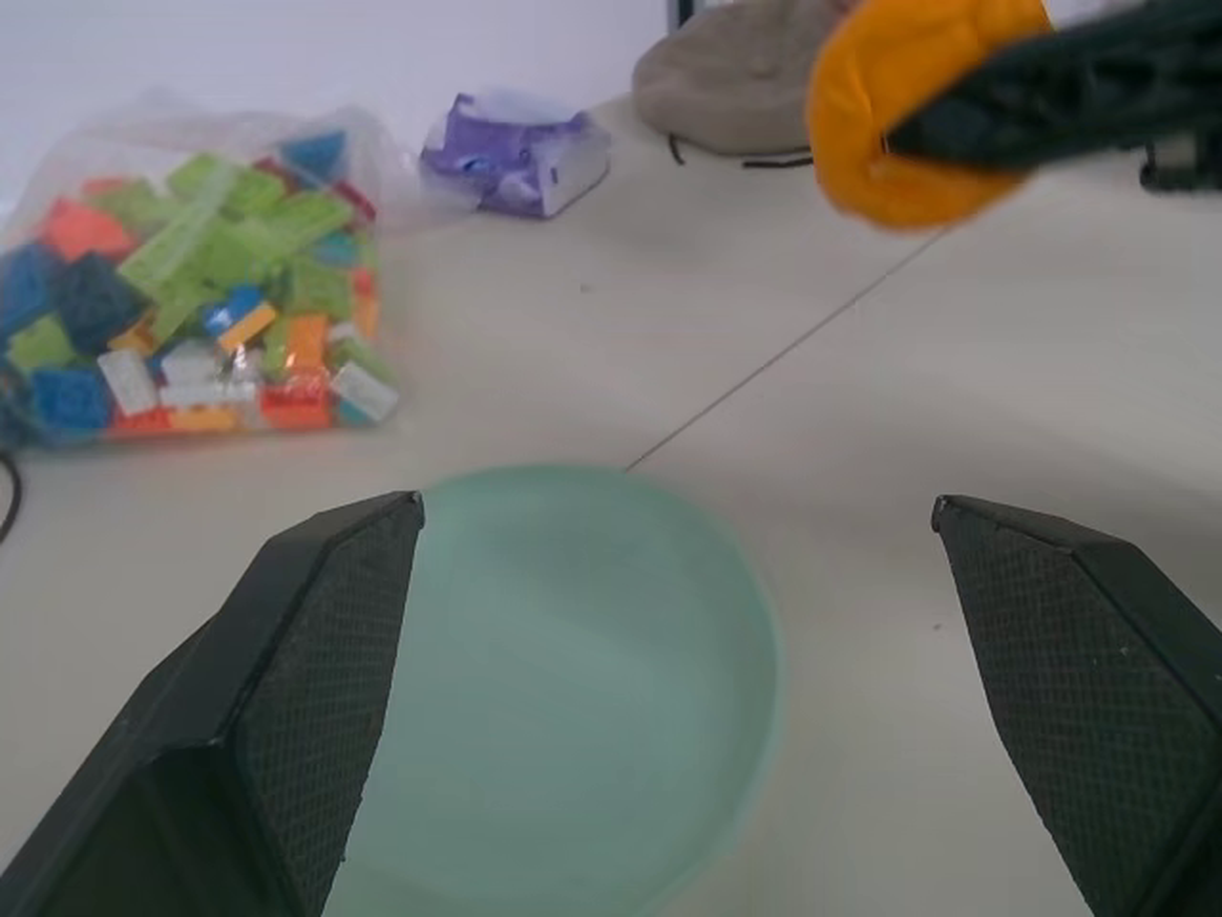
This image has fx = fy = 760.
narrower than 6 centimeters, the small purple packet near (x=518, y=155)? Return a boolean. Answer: False
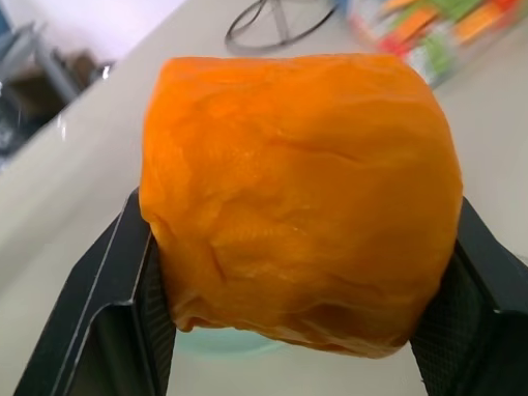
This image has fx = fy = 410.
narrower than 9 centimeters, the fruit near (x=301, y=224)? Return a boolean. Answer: True
